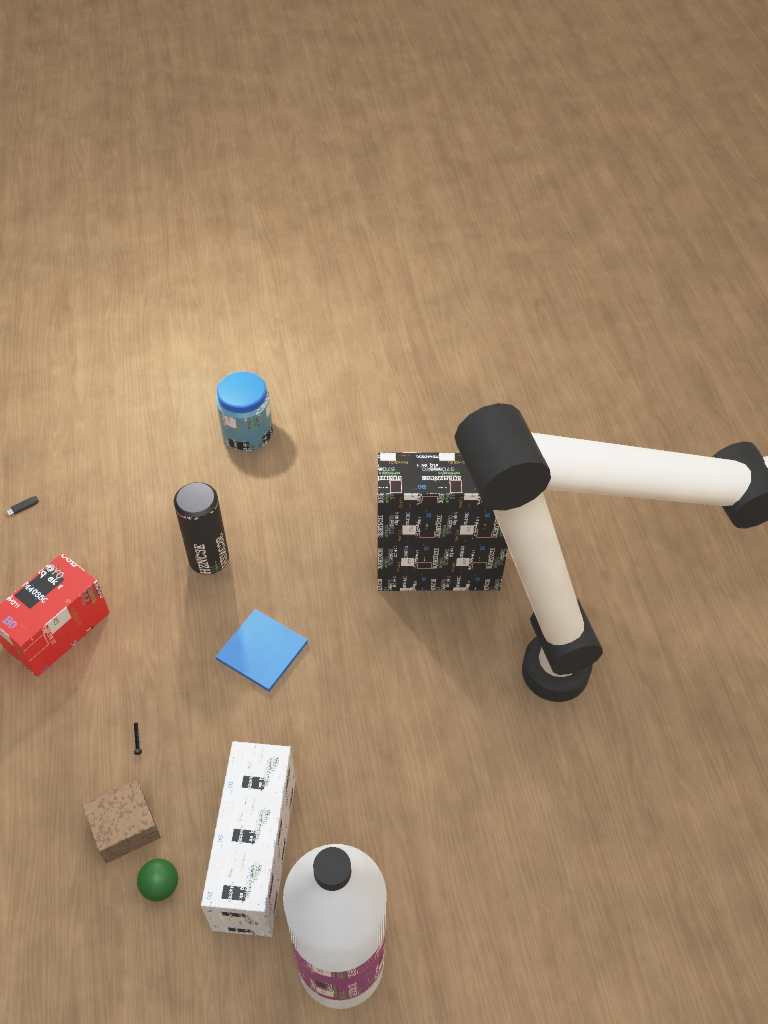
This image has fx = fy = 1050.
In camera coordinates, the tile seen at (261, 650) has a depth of 1.28 m.
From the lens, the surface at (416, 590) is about 1.34 m away.
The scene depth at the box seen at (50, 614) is 1.23 m.
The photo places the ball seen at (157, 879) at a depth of 1.09 m.
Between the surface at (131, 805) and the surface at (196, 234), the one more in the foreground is the surface at (131, 805).
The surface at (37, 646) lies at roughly 1.23 m from the camera.
